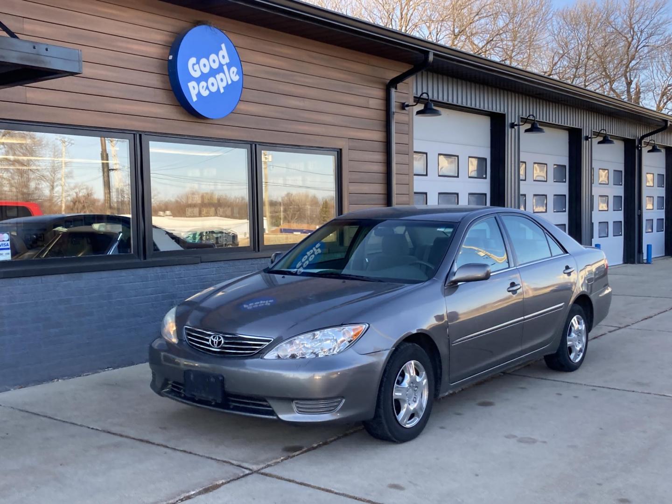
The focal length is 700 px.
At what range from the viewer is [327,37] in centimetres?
857

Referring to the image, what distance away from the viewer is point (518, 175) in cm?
1306

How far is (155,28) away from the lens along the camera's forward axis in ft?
23.0

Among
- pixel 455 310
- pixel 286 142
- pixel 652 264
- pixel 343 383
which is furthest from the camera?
pixel 652 264

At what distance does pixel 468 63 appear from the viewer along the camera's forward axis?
1036 cm

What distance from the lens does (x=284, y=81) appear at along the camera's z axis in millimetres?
8367

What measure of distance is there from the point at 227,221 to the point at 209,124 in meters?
1.10

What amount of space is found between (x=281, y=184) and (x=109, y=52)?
2629 mm

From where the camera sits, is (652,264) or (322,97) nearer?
(322,97)

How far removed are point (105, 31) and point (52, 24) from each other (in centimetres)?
52

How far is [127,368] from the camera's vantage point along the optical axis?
22.4 ft

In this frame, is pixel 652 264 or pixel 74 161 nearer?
pixel 74 161

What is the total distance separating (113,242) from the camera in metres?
6.75

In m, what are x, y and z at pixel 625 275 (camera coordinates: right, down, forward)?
(6.18, 0.49, 15.02)

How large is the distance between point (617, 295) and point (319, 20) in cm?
704

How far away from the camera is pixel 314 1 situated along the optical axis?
88.0 ft

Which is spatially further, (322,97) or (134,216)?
(322,97)

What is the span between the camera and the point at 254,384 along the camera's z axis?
4.23m

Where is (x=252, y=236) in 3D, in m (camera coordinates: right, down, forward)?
(-0.98, -0.18, 8.20)

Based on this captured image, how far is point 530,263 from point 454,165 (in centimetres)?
631

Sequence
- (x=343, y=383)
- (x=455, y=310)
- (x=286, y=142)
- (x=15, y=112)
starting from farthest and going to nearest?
(x=286, y=142), (x=15, y=112), (x=455, y=310), (x=343, y=383)

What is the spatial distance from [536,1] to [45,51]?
90.2 feet

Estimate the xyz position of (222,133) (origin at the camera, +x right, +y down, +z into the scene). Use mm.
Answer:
(-1240, -1291, 7680)
